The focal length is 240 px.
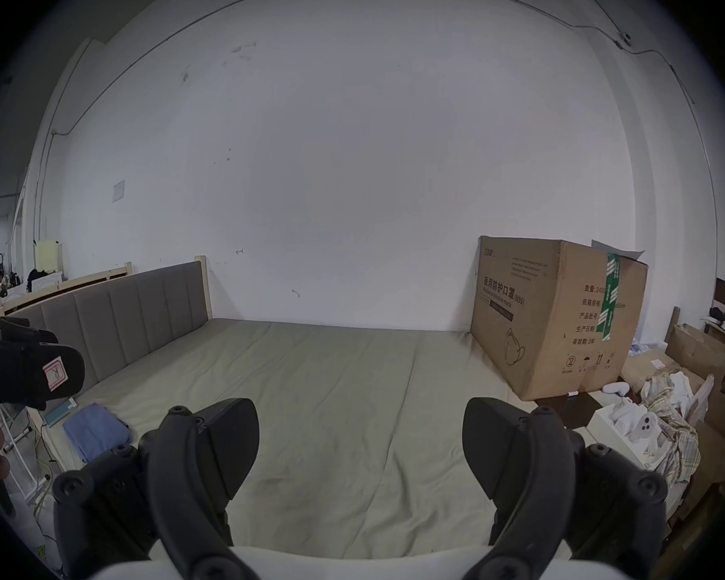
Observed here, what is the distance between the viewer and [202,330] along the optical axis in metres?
1.065

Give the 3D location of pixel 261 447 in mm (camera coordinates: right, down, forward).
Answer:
(-227, 354, 424)

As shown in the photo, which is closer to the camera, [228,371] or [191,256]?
[228,371]

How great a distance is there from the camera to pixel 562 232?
100.1cm

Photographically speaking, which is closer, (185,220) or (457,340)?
(457,340)

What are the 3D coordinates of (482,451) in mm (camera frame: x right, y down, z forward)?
(51, 68, 76)

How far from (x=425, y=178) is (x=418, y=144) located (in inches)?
7.01

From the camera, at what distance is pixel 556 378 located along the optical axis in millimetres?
552

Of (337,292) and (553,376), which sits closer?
(553,376)

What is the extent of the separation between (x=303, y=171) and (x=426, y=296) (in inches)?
34.70

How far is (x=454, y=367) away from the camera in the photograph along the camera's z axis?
0.804 m

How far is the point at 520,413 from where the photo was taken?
7.0 centimetres

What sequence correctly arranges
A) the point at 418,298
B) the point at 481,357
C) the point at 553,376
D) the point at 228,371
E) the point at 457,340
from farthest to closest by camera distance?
1. the point at 418,298
2. the point at 457,340
3. the point at 481,357
4. the point at 228,371
5. the point at 553,376

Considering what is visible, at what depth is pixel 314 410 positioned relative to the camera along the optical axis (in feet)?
1.874

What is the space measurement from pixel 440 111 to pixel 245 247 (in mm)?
1248

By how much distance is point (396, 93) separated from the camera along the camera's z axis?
0.935 metres

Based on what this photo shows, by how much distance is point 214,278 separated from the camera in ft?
4.009

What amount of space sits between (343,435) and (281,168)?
3.906 feet

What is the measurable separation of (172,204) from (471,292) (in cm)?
187.8

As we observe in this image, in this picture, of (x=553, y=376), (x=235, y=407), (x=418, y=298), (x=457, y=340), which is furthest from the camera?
(x=418, y=298)

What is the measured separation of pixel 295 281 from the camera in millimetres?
1189

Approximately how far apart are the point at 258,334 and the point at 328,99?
4.115 feet

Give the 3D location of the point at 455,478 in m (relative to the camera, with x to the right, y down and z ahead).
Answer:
(0.193, 0.380, 0.354)
